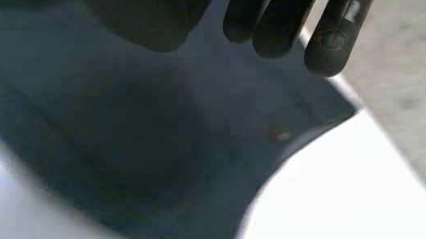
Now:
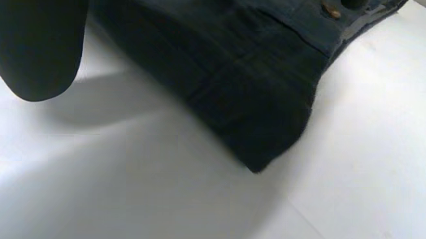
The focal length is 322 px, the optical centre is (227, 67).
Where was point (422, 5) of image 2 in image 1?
[368, 112]
